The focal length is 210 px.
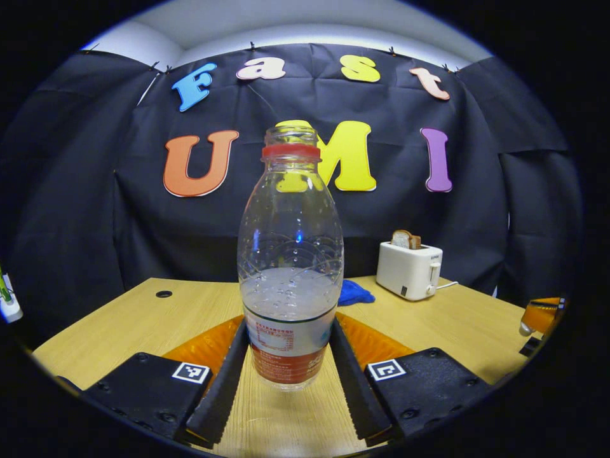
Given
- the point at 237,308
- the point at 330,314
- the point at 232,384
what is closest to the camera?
the point at 232,384

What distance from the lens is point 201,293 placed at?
50.2 cm

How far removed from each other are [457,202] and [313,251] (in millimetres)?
826

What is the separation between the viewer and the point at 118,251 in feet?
1.766

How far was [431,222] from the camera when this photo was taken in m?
0.677

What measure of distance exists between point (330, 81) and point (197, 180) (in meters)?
0.690

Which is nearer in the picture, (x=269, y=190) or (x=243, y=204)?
(x=269, y=190)

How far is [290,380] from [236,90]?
0.968m

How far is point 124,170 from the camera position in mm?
551

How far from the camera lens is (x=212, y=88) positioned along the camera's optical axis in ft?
2.000

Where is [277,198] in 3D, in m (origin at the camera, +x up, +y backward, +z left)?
(0.017, -0.096, 0.013)

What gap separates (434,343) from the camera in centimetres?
26.8

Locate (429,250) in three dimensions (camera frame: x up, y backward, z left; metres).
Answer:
(-0.063, -0.466, -0.332)

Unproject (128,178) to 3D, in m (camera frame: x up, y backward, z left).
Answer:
(0.238, -0.557, 0.693)

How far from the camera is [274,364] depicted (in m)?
0.107

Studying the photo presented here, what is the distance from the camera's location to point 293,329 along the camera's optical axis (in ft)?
0.323

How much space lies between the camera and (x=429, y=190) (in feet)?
2.172

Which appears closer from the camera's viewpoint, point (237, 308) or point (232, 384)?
point (232, 384)

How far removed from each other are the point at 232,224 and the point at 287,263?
0.565 metres

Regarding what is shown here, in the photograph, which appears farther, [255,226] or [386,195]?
[386,195]

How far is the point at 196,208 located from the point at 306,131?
0.618 m

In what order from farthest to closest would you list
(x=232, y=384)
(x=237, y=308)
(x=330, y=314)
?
1. (x=237, y=308)
2. (x=330, y=314)
3. (x=232, y=384)
